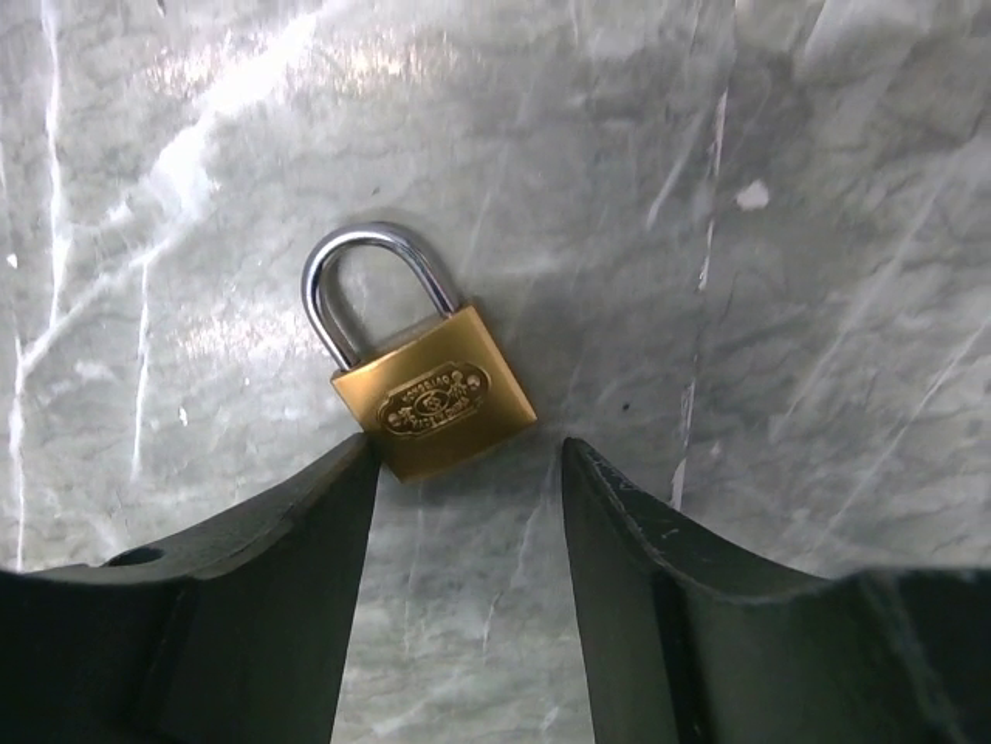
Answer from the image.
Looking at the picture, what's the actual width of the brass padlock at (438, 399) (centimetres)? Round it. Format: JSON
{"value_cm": 4}
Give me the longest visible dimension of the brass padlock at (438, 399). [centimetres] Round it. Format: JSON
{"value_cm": 6}
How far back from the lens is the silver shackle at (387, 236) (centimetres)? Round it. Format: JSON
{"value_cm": 13}
